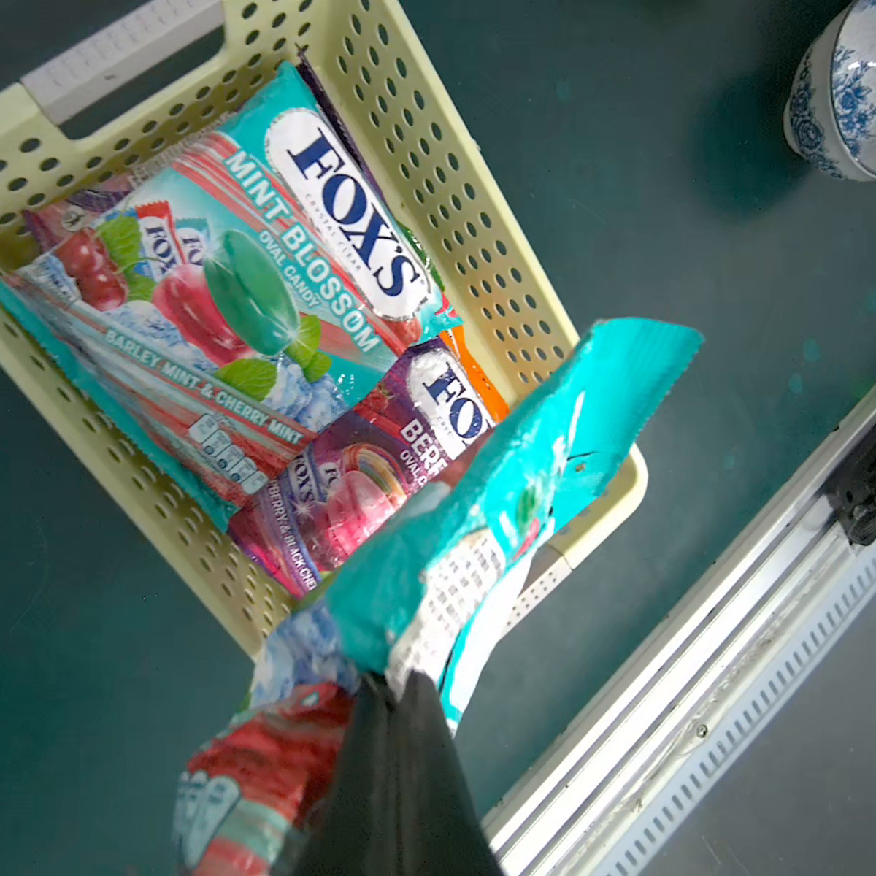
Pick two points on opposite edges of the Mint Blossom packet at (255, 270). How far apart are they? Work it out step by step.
Physical size ≈ 14.9 cm
Edge pixels: (100, 407), (363, 177)
Size in the image = sqrt((363 - 100)^2 + (407 - 177)^2) = 349 px
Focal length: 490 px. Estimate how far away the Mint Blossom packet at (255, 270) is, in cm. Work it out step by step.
Depth = focal length * physical size / size in the image = 490 * 14.9 / 349 = 20.9 cm
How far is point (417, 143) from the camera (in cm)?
24.3
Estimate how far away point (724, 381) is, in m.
0.373
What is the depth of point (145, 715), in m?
0.286
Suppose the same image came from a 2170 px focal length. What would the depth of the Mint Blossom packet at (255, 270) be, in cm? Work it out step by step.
Depth = focal length * physical size / size in the image = 2170 * 14.9 / 349 = 92.6 cm
